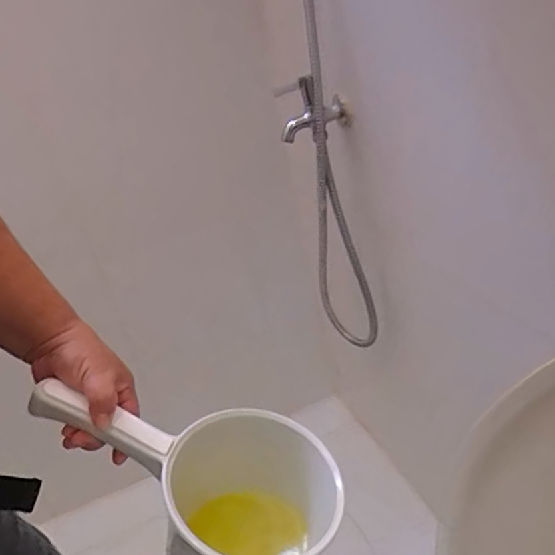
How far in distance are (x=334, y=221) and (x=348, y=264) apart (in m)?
0.08

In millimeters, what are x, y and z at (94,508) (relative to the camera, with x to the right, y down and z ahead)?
(-374, 471, 1054)

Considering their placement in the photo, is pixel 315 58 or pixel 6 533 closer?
pixel 6 533

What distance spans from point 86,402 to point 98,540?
2.546 feet

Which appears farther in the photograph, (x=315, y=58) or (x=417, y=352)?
(x=417, y=352)

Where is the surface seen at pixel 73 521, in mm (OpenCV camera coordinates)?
(-409, 489, 1037)

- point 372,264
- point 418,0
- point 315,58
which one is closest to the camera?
point 418,0

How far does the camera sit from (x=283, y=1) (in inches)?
31.38

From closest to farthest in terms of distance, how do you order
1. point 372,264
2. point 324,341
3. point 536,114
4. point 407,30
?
1. point 536,114
2. point 407,30
3. point 372,264
4. point 324,341

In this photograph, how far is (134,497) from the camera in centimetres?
107.3

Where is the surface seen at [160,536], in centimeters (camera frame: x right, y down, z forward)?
(-23.7, 52.5, 104.7)

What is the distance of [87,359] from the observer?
0.41 meters

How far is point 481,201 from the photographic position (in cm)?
63.9

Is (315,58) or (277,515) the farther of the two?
(315,58)

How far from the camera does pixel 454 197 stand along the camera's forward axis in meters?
0.67

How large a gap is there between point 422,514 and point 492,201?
657mm

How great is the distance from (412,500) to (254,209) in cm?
65.0

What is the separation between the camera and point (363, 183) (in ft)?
2.67

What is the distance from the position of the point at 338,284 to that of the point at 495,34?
614 mm

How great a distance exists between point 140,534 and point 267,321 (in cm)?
50.7

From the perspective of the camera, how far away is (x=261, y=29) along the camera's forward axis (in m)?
0.89

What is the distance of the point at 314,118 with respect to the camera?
0.75 m

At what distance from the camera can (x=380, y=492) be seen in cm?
104.7
